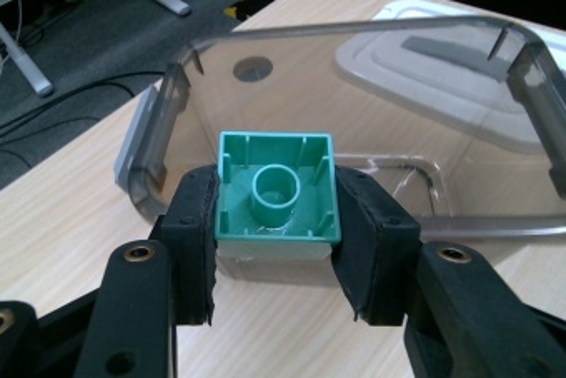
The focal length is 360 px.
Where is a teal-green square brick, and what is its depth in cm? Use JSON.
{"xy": [278, 187], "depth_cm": 11.1}
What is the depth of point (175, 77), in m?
0.256
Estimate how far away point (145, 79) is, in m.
1.510
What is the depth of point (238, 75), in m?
0.288
